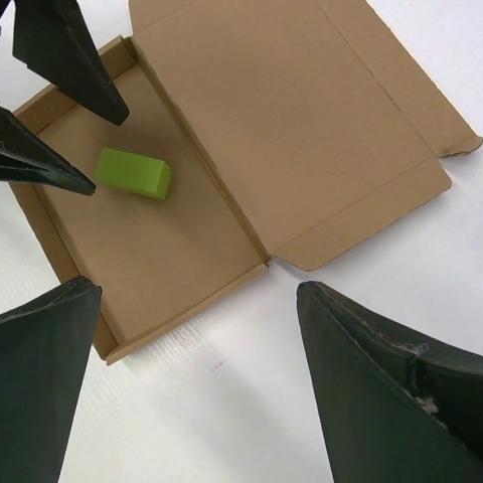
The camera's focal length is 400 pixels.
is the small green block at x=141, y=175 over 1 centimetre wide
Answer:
yes
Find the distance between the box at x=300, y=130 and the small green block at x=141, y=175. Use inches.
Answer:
4.5 inches
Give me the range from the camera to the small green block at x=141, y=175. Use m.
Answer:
0.283 metres
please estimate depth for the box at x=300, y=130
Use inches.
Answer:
10.6 inches
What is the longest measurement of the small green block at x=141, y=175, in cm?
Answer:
5.5 centimetres
